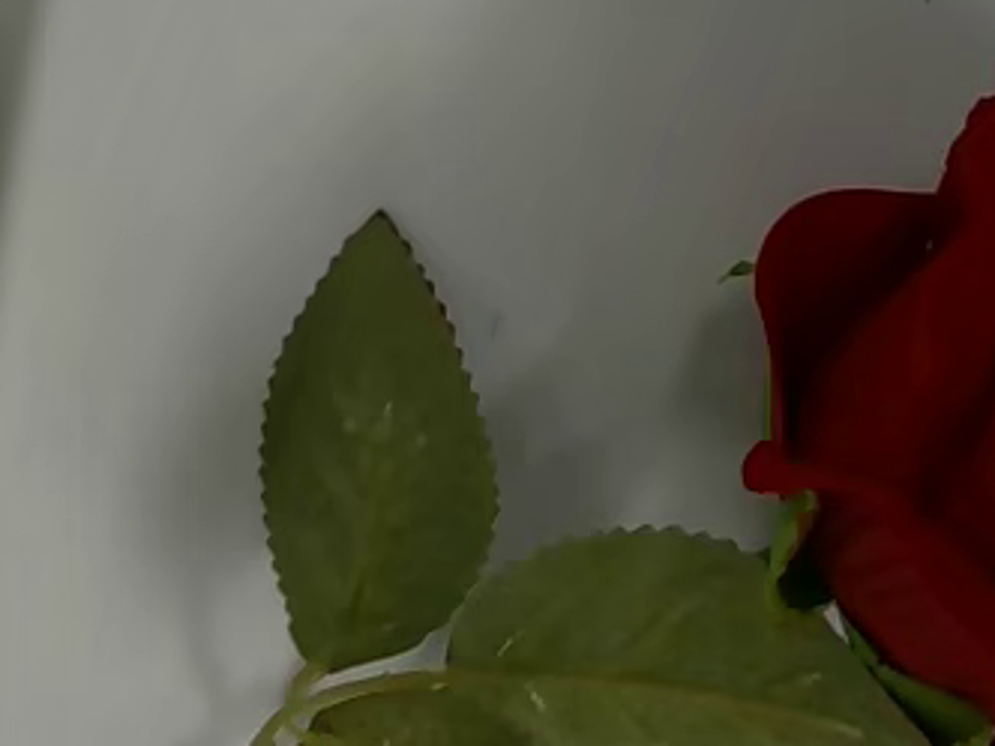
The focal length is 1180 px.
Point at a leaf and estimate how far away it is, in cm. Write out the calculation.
Pixel: (379, 477)
Endpoints: (324, 275), (416, 641)
Size in the image = sqrt((416 - 324)^2 + (641 - 275)^2) = 377 px
True size: about 4.9 cm
Distance = focal length * true size / size in the image = 1180 * 4.9 / 377 = 15.3 cm
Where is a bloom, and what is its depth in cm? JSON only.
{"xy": [942, 399], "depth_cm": 10.8}
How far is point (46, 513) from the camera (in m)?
0.160
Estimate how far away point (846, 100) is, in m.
0.143
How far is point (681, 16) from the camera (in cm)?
13.9
